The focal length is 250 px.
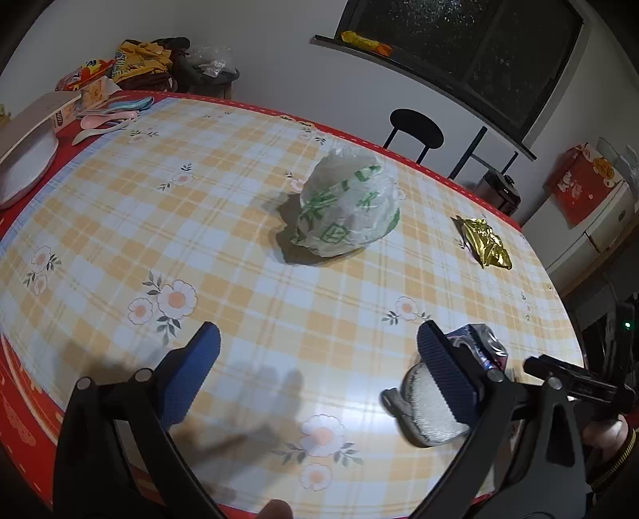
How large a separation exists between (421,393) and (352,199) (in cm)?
18.9

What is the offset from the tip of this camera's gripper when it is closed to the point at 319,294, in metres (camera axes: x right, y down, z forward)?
(0.000, 0.003, 0.114)

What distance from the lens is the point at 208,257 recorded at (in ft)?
0.76

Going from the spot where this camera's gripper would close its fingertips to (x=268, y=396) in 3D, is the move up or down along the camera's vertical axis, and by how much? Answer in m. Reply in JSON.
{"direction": "down", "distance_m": 0.077}

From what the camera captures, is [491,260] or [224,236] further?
[491,260]

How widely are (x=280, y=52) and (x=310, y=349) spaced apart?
125.5cm

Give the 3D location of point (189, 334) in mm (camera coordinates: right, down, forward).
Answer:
(-110, 67, 181)

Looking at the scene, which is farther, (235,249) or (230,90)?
(230,90)

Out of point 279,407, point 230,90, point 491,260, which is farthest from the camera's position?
point 230,90

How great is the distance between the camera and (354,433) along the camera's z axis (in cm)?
16.8

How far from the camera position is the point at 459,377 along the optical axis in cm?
6.8

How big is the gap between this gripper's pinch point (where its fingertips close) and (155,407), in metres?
0.09

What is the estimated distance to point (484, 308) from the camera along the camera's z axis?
1.001 feet

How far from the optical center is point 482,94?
3.332ft

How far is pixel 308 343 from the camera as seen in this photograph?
0.21 metres

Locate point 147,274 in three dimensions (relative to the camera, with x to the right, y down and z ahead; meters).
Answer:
(-0.168, 0.017, 0.198)

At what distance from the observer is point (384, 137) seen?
1213 millimetres

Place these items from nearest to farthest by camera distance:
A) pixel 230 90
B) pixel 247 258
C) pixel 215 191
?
pixel 247 258
pixel 215 191
pixel 230 90

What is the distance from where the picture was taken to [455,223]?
16.47 inches

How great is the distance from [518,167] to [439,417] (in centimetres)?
180.7

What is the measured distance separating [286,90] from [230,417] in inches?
50.98

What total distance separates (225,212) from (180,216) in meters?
0.06

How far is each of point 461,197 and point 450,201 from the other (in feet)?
0.24

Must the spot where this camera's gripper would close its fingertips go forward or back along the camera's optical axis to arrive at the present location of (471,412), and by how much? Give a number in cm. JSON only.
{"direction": "back", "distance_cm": 7.3}

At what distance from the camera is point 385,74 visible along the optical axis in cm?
92.9

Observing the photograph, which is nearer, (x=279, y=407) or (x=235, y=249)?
(x=279, y=407)

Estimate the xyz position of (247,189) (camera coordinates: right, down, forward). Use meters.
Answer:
(-0.094, -0.088, 0.306)
